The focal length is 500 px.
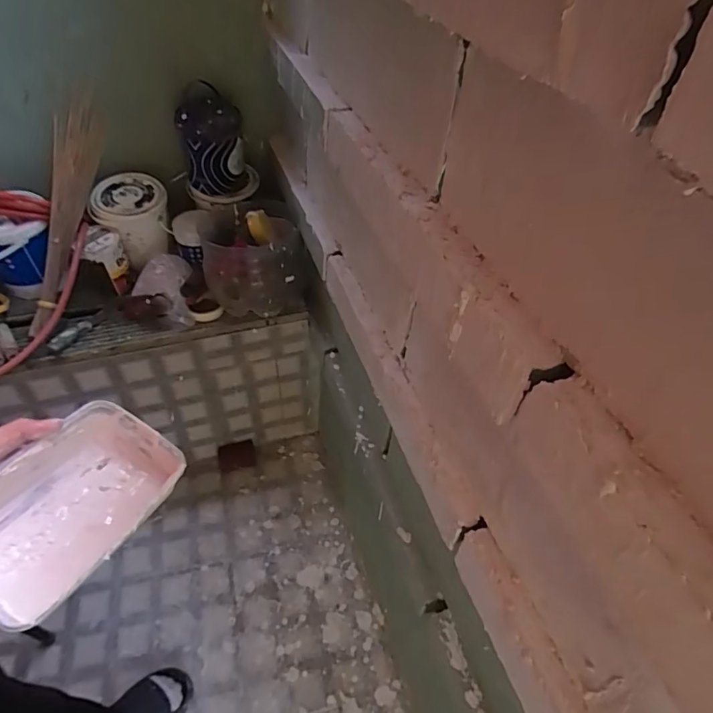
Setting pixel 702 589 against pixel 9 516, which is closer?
pixel 702 589

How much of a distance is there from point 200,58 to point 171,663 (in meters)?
1.474

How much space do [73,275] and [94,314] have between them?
0.100 m

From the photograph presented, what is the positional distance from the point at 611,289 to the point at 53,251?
3.905 ft

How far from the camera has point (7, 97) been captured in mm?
1073

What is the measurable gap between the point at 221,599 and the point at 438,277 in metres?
1.111

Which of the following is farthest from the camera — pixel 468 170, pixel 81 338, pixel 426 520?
pixel 81 338

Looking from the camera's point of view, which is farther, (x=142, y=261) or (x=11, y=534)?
(x=142, y=261)

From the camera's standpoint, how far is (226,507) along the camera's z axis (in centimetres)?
146.4

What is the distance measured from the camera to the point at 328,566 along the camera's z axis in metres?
1.366

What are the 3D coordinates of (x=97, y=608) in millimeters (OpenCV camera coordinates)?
(-655, 638, 1268)

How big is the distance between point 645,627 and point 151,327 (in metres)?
1.109

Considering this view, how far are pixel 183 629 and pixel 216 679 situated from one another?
0.480ft

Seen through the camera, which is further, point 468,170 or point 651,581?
point 468,170

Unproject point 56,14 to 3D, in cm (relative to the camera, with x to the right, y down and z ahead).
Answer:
(-59.7, -68.1, 99.9)

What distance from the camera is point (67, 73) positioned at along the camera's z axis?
1.056 m

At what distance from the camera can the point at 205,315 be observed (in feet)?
4.016

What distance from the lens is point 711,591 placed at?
30.8 centimetres

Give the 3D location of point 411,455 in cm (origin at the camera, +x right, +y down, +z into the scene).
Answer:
(8.2, 14.9, 75.2)

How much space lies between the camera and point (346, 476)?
1.529 metres

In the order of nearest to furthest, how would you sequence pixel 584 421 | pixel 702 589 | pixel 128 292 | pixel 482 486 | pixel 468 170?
1. pixel 702 589
2. pixel 584 421
3. pixel 468 170
4. pixel 482 486
5. pixel 128 292

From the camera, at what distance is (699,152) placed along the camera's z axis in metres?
0.251

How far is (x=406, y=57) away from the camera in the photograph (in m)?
0.949
